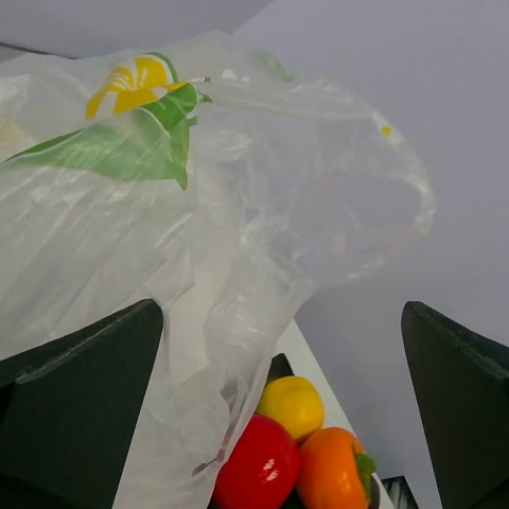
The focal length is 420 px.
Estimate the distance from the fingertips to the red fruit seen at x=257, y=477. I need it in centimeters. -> 23 centimetres.
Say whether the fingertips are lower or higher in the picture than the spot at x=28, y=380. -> Higher.
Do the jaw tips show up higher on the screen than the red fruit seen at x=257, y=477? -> Yes.
